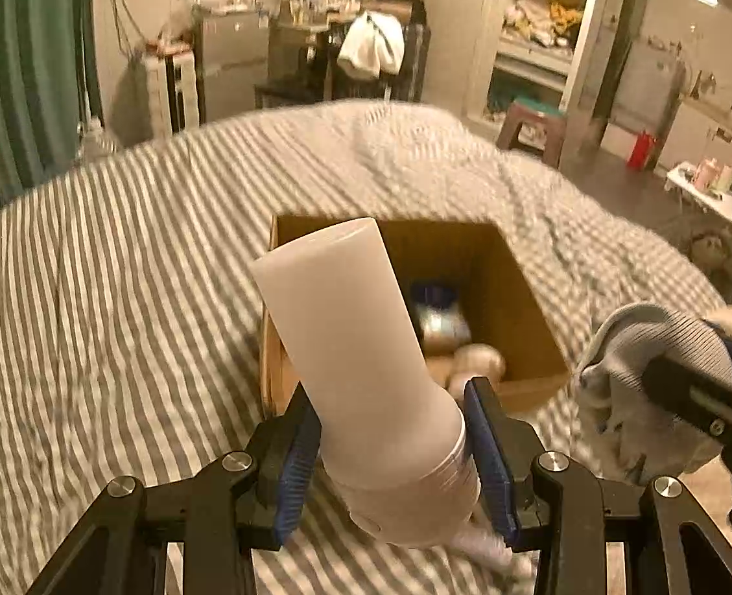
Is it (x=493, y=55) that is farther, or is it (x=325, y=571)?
(x=493, y=55)

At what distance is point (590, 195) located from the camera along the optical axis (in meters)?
2.22

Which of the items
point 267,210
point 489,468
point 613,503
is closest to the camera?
point 613,503

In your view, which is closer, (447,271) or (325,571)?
(325,571)

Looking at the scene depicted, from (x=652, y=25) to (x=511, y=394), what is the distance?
385.4 centimetres

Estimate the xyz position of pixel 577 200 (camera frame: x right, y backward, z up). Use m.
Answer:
(0.403, -0.672, 0.185)

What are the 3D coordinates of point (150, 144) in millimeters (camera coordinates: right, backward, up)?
(-403, -624, 277)

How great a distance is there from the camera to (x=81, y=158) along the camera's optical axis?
1.33m

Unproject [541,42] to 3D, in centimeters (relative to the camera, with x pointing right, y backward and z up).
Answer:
(118.9, -215.1, 176.7)

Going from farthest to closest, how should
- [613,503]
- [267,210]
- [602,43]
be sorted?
[602,43], [267,210], [613,503]

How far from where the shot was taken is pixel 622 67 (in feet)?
8.00

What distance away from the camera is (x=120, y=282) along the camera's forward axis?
1.404 ft

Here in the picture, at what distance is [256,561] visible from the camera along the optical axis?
22.8 centimetres

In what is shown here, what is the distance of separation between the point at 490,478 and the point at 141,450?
0.29m

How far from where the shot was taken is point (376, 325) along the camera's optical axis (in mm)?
81

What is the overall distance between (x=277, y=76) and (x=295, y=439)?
253.2cm

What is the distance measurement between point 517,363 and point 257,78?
2268 mm

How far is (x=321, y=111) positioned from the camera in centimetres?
80.2

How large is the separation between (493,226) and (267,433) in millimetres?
345

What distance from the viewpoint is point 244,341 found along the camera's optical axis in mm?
379

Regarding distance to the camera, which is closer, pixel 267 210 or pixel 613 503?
pixel 613 503

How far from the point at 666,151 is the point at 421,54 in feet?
7.43

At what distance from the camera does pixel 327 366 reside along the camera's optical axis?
3.17 inches
